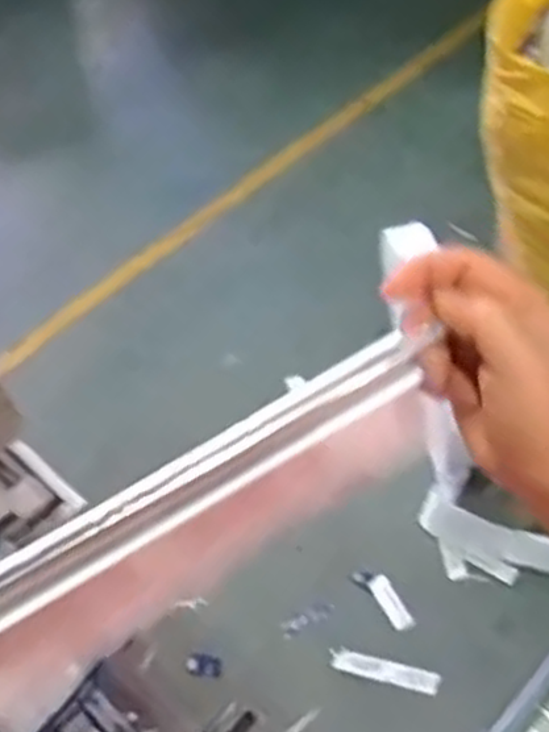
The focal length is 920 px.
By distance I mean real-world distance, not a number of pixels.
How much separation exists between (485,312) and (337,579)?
3.864ft

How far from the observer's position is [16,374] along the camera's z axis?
1.750 m

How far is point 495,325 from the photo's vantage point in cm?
38.3

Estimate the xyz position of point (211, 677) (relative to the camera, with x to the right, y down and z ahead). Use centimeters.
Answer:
(-9.3, 47.1, 145.4)

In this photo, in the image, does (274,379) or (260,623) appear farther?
(274,379)

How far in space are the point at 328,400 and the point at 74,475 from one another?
1.464m

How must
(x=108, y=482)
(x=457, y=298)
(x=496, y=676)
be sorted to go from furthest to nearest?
(x=108, y=482), (x=496, y=676), (x=457, y=298)

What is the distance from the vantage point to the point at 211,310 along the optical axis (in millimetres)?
1815

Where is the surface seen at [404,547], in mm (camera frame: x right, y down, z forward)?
(212, 291, 1501)

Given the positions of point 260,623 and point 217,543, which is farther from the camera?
point 260,623

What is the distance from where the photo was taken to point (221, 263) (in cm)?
180.6

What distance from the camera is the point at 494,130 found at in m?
1.005

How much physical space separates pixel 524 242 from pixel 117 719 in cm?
70.6

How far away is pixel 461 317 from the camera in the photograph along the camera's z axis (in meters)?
0.387

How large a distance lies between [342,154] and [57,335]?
2.310ft

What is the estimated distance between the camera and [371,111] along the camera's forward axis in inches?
80.64

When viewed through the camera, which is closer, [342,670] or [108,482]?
[342,670]

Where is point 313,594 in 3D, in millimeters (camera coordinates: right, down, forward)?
(65, 361, 1495)

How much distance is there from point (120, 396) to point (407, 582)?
667 millimetres

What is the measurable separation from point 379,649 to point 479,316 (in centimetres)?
115.3

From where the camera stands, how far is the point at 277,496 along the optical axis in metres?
0.416

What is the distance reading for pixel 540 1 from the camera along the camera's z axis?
1106 mm

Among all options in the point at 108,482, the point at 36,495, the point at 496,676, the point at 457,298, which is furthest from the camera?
the point at 108,482
